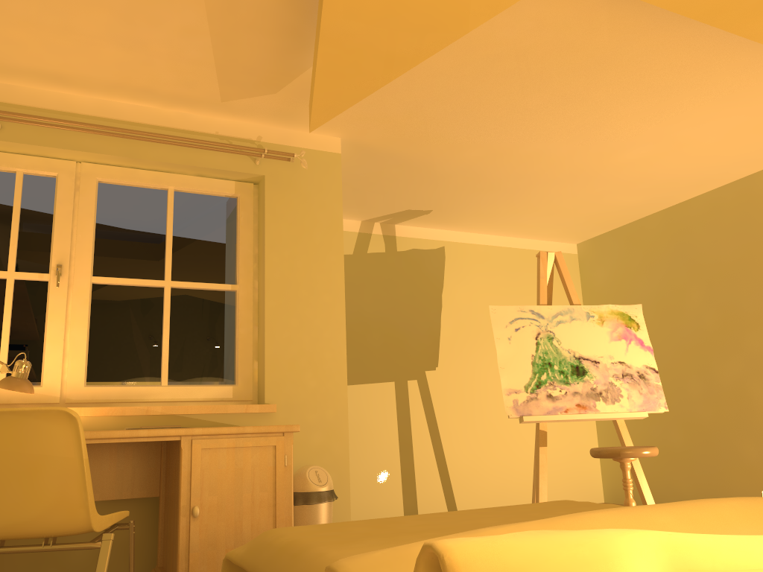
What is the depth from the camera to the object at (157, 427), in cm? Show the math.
Edges: (136, 428), (178, 426)
Actual span parallel to the image plane ≈ 17.1 cm
Apparent span = √((178 − 136)² + (428 − 426)²) = 42 px
Focal length ≈ 660 px
Distance = focal length × actual span ÷ apparent span = 660 × 17.1 ÷ 42 = 268.7 cm
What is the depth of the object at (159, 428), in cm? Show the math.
Edges: (126, 428), (192, 427)
Actual span parallel to the image plane ≈ 27.9 cm
Apparent span = √((192 − 126)² + (428 − 427)²) = 66 px
Distance = focal length × actual span ÷ apparent span = 660 × 27.9 ÷ 66 = 279.0 cm
